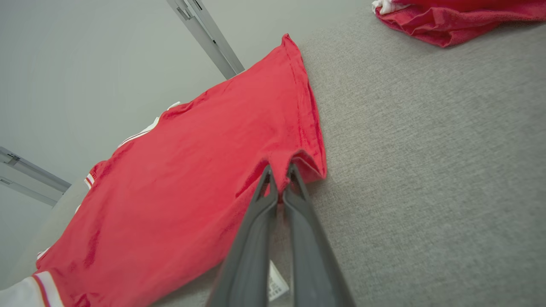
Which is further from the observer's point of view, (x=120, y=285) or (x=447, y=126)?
(x=120, y=285)

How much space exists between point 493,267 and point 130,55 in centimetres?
85.9

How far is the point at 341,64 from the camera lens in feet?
0.766

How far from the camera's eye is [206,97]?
36.4 centimetres

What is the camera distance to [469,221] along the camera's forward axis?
0.104 meters

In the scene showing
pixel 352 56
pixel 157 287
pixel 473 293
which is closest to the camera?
pixel 473 293

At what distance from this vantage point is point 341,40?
0.892ft

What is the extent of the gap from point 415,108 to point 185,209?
216 mm

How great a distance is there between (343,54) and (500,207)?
0.677 ft

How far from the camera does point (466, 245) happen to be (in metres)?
0.100

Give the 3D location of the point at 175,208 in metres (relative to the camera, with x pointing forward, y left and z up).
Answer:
(0.212, 0.098, -0.057)

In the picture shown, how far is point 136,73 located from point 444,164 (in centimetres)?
83.4

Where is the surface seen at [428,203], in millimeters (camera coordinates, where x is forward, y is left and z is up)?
(118, -89, -29)

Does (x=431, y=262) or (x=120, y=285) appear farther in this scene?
(x=120, y=285)

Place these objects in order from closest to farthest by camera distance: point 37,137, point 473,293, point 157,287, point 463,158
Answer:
point 473,293 → point 463,158 → point 157,287 → point 37,137

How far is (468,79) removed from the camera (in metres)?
0.149

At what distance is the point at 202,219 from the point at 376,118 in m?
0.169

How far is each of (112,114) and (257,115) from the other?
0.804 metres

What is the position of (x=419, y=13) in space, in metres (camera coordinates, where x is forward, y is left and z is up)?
(0.205, -0.149, 0.140)

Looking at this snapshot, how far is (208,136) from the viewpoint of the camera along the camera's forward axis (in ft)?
0.873

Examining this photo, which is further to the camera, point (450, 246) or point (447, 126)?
point (447, 126)

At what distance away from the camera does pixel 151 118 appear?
31.77 inches

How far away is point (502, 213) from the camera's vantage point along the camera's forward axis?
0.327 ft
